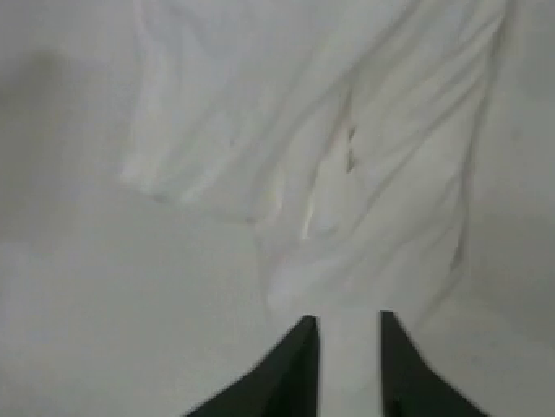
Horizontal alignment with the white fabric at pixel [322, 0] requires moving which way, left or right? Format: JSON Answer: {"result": "left"}
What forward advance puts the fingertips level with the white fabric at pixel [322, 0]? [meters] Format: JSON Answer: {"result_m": 0.134}
